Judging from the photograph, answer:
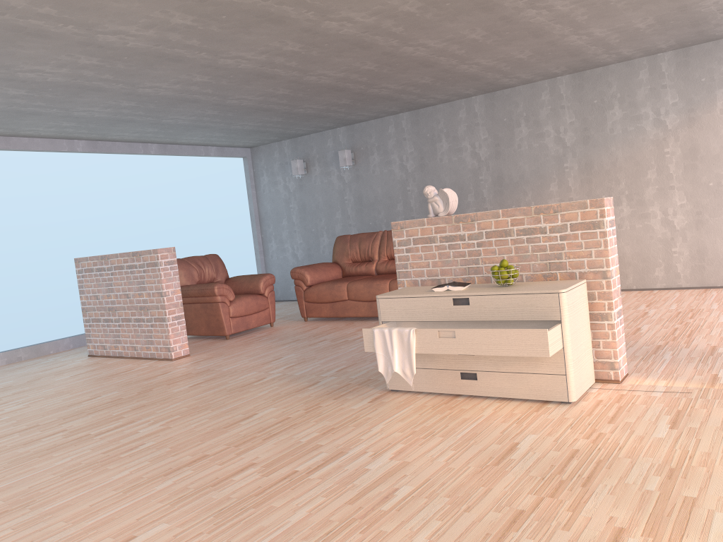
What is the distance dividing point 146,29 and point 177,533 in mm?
3148

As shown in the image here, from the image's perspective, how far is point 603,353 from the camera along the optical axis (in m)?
3.59

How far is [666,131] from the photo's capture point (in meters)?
6.53

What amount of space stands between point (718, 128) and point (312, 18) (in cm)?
442

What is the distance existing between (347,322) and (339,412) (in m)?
3.41

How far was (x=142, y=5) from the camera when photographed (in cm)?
364

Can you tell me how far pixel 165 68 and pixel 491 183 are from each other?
13.8 ft

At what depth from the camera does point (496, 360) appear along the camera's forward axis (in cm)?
348

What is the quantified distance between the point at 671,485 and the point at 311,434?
173 cm

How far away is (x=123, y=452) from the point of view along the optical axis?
3351 mm

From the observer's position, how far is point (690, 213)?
6501 mm

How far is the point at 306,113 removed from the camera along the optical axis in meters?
7.54

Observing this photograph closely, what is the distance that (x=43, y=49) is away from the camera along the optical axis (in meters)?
4.20

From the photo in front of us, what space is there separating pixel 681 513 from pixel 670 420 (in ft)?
3.06

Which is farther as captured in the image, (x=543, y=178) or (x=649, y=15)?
(x=543, y=178)

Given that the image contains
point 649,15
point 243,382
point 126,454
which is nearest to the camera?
point 126,454

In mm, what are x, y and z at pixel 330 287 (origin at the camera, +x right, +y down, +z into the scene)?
(-349, 188, 7106)

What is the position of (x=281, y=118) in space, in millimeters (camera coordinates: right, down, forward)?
(-981, -1872, 7667)

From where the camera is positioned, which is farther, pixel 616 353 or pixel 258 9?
pixel 258 9

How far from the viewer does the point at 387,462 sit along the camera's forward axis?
278 centimetres

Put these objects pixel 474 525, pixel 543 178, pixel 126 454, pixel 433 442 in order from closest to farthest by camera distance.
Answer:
pixel 474 525
pixel 433 442
pixel 126 454
pixel 543 178

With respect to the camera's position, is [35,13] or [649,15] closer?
[35,13]

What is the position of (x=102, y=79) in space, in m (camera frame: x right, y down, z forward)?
(-2.10, -1.55, 5.08)
